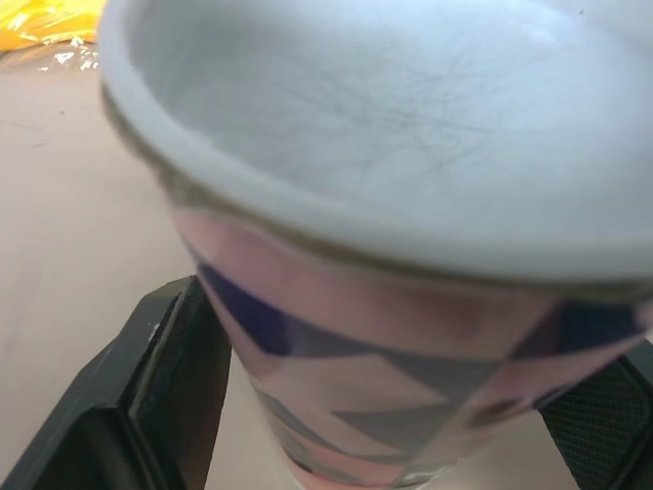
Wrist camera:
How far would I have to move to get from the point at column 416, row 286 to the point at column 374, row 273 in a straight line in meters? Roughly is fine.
0.01
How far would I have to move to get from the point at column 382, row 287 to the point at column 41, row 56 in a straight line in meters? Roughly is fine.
0.36
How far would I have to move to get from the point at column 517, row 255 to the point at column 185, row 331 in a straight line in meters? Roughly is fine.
0.07
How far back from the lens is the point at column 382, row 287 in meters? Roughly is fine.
0.08
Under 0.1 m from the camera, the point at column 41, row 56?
no
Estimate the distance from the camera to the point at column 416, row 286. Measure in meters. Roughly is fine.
0.08
